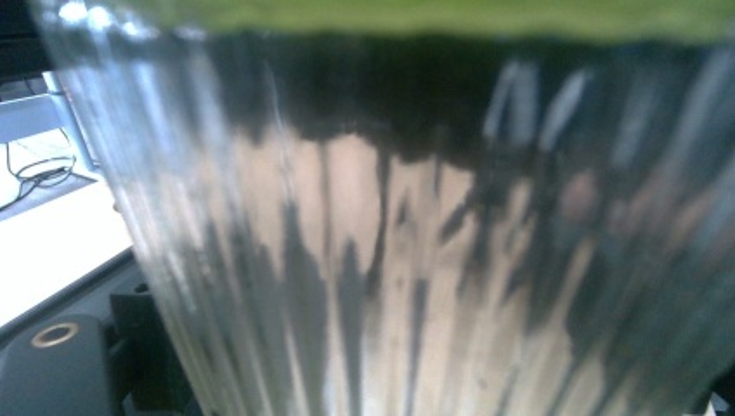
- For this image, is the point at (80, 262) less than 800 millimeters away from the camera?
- yes
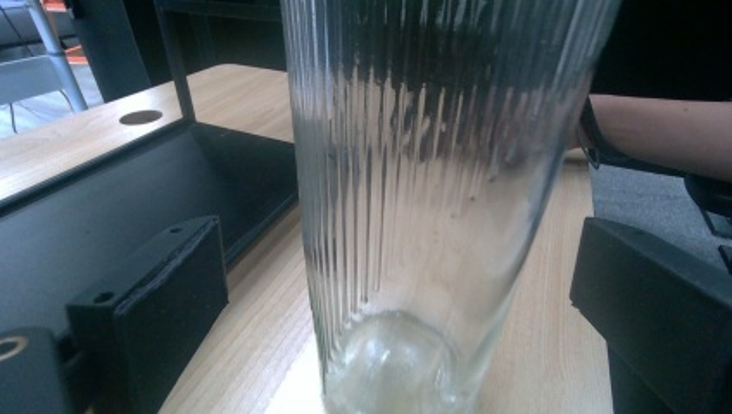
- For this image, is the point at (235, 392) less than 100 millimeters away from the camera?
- no
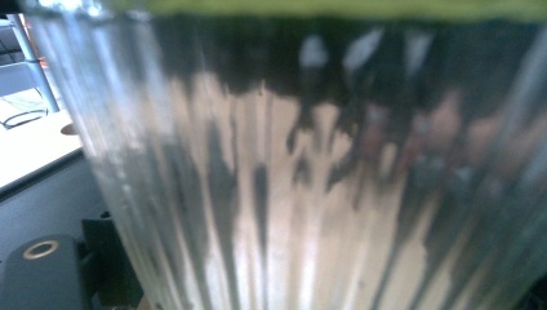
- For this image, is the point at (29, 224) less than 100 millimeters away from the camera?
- no
